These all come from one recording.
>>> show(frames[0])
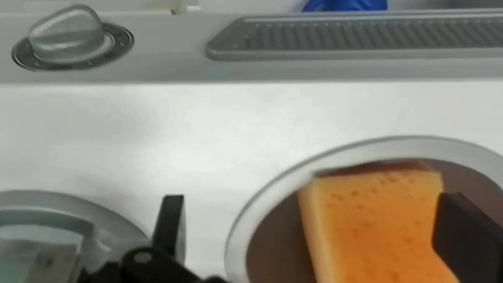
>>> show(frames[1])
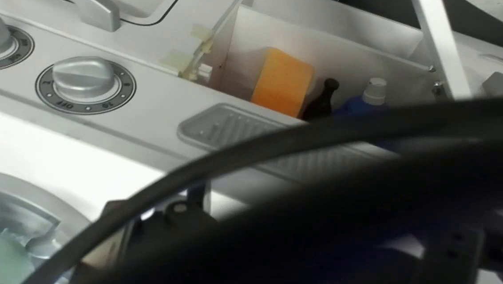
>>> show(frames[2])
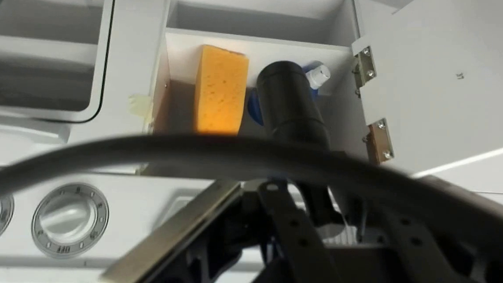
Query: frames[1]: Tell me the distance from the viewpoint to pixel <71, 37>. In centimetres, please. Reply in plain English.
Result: Around 23.2 centimeters.
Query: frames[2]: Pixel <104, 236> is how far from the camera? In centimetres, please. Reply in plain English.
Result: 25.8 centimeters, roughly.
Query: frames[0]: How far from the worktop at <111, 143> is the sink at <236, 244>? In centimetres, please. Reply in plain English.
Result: Just about 8.7 centimeters.
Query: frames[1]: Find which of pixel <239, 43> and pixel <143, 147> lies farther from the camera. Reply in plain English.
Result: That would be pixel <239, 43>.
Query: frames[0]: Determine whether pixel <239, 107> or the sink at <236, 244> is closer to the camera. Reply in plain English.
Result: Pixel <239, 107> sits closer.
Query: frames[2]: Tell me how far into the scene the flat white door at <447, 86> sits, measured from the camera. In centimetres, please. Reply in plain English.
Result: I'd say 27.7 centimeters.
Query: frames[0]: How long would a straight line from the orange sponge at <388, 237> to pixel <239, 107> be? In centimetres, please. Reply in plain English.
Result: Approximately 9.2 centimeters.
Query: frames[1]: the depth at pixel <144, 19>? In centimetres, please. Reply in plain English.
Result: Its depth is about 27.4 centimeters.
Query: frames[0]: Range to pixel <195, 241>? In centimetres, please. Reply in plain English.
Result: Looks like 24.7 centimeters.
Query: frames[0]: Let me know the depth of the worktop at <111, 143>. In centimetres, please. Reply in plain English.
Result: 20.7 centimeters, roughly.
